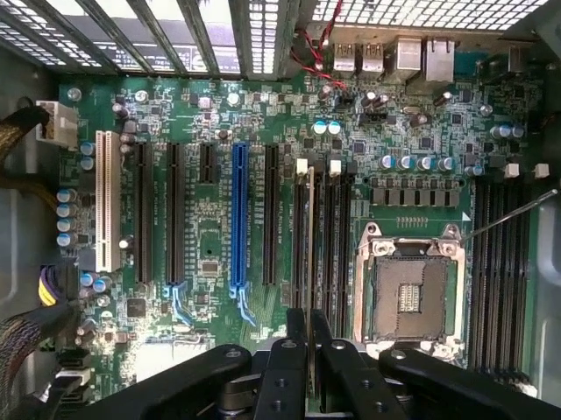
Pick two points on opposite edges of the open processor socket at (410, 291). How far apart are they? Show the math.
Real span ≈ 7.7 cm
Opposite edges: (354, 290), (463, 292)
Span in pixels = √((463 - 354)² + (292 - 290)²) = 109 px
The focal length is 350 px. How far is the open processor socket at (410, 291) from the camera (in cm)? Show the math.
Depth = focal length × real span / span in pixels = 350 × 7.7 / 109 = 24.7 cm
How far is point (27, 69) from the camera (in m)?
0.20
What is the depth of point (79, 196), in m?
0.22
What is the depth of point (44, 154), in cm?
21.1
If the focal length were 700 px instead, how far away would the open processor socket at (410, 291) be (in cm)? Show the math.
Depth = focal length × real span / span in pixels = 700 × 7.7 / 109 = 49.4 cm
